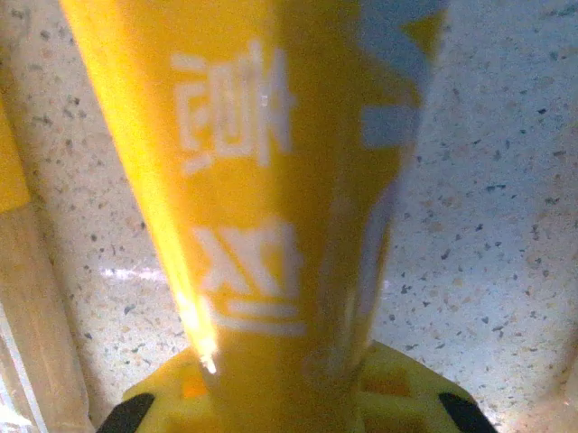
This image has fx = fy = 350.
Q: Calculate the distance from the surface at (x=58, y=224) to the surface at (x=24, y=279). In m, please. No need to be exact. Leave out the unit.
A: 0.02
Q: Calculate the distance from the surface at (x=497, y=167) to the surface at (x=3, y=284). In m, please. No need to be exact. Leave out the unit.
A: 0.14
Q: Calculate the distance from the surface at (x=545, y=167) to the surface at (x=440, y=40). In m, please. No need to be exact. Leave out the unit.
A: 0.05
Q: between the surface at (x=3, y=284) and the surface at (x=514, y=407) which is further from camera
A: surface at (x=514, y=407)
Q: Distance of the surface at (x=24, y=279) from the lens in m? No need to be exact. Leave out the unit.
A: 0.11
